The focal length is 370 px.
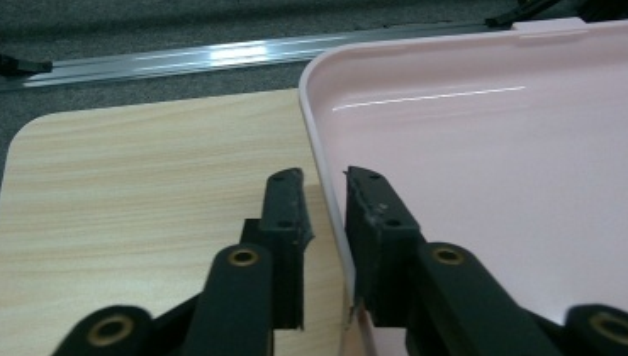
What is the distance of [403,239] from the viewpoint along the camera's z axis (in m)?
0.076

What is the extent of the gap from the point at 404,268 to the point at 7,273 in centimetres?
20.8

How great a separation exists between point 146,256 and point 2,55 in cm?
105.5

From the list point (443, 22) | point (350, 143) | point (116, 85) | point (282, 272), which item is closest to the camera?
point (282, 272)

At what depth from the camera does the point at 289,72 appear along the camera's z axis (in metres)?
1.053

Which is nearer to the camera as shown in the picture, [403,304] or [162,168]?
[403,304]

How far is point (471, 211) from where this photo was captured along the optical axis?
0.169 m

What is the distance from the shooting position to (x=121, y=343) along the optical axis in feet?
0.174

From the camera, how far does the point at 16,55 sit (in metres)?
0.973

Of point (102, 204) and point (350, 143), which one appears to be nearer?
point (350, 143)

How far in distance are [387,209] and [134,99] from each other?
3.362 feet

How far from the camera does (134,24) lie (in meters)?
1.065

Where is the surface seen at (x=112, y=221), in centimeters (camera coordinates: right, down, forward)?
(-11.2, 2.4, 19.8)

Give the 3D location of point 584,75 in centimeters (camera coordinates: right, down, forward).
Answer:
(14.4, -5.5, 20.2)

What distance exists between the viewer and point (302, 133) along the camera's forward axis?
0.236 meters

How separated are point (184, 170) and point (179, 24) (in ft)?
3.396

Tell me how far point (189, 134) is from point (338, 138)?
104 mm

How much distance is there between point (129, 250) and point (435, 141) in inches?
6.60

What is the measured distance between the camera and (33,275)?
0.597 ft

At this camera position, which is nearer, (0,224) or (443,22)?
(0,224)

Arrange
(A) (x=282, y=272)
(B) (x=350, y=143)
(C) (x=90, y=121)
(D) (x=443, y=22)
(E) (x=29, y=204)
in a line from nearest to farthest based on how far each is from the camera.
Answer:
(A) (x=282, y=272), (B) (x=350, y=143), (E) (x=29, y=204), (C) (x=90, y=121), (D) (x=443, y=22)

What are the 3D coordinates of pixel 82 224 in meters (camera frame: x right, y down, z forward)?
(-0.128, 0.026, 0.196)

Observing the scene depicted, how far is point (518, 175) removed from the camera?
179 millimetres
